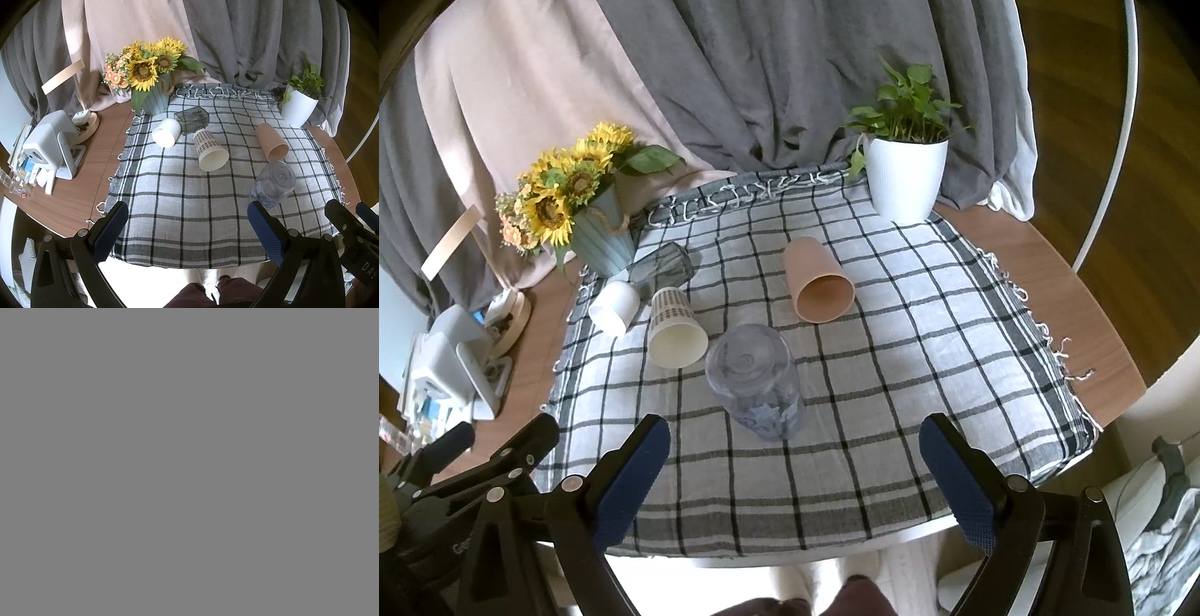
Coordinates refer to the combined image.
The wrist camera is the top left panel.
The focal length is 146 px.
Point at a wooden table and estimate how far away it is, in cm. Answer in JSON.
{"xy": [99, 147], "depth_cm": 43.6}
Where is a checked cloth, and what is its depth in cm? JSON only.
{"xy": [180, 204], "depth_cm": 31.2}
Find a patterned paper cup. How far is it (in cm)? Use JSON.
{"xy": [209, 151], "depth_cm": 31.2}
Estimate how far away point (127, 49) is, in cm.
29.4
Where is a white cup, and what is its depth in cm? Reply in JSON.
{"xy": [165, 135], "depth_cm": 37.8}
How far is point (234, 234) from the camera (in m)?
0.26
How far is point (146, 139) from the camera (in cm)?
43.7
